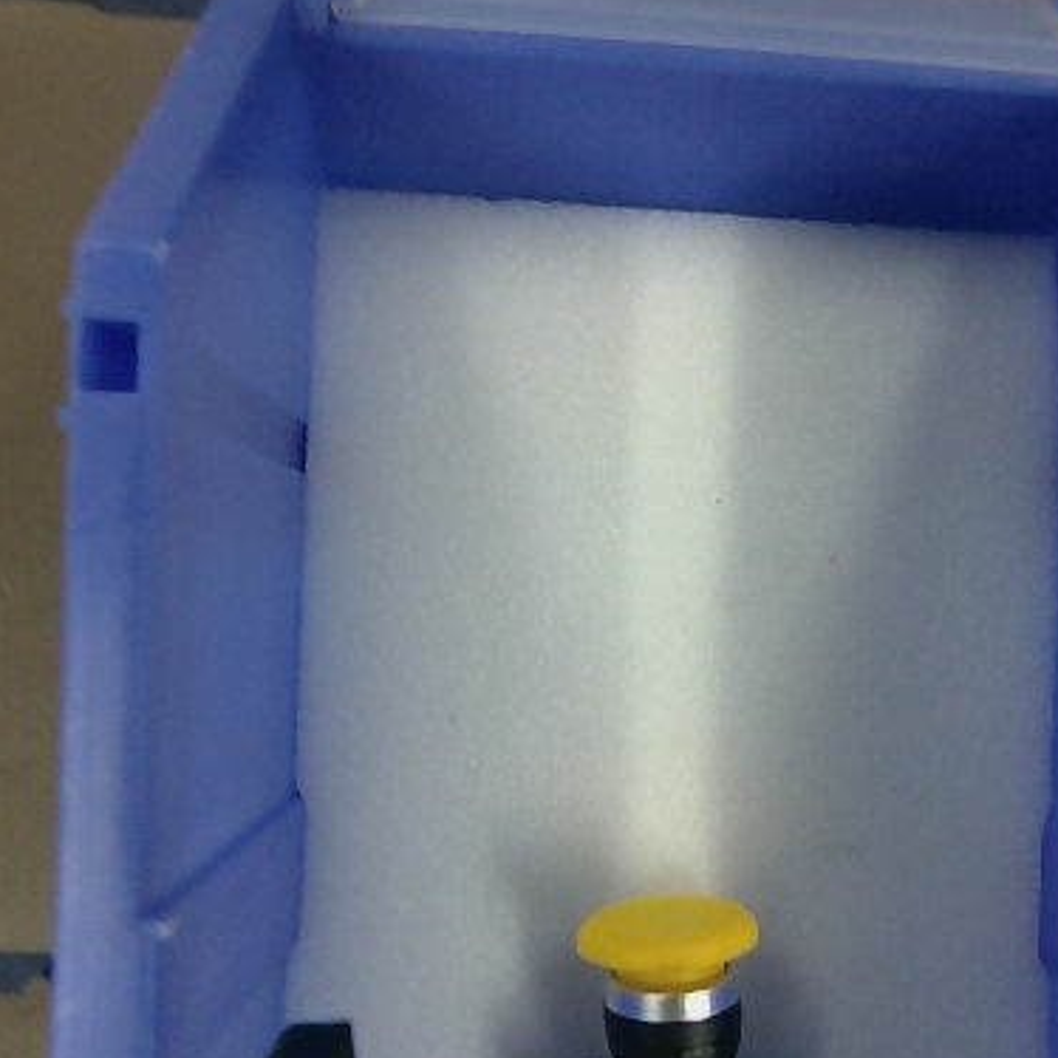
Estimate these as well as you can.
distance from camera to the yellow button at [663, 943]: 27.4 centimeters
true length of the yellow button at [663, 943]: 3.8 centimeters
